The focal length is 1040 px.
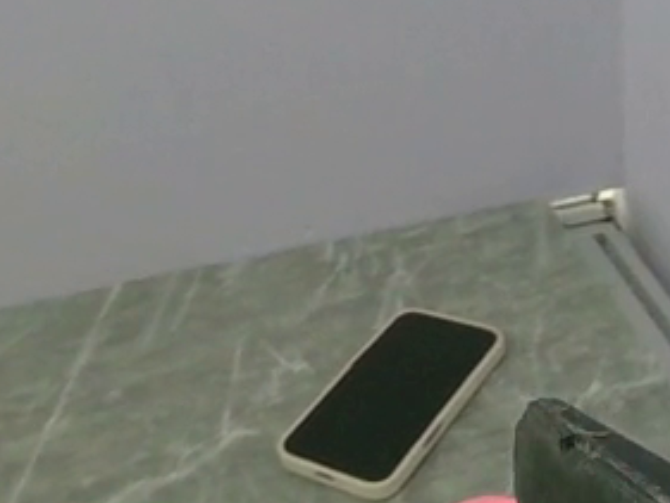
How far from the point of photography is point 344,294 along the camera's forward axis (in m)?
0.72

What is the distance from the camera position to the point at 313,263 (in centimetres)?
75.9

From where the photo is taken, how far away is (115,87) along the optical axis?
70.4 cm

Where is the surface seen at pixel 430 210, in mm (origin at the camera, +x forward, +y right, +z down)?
(788, 69, -30)

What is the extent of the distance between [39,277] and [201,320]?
14.3cm

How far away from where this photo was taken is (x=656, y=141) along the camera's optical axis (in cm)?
70.9

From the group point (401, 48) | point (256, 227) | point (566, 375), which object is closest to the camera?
point (566, 375)

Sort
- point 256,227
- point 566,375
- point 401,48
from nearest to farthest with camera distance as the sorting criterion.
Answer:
1. point 566,375
2. point 401,48
3. point 256,227

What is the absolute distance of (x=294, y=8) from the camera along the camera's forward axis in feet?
2.29

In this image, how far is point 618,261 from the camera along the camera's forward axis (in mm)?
722

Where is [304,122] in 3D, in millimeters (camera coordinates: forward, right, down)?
(737, -24, -91)

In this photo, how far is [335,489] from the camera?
56.2 cm

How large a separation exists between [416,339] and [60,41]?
306 millimetres

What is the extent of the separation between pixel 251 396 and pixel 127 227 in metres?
0.19

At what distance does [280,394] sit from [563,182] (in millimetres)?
292

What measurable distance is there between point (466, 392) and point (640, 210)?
0.24 meters

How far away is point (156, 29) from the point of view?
688 millimetres

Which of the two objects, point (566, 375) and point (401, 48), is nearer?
point (566, 375)

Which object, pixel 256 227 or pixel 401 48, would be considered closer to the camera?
pixel 401 48

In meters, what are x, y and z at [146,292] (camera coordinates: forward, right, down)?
(0.758, -0.141, 0.030)

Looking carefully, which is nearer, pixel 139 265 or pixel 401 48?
pixel 401 48

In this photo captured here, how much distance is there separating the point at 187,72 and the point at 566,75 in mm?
267

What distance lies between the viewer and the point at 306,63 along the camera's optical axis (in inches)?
28.18
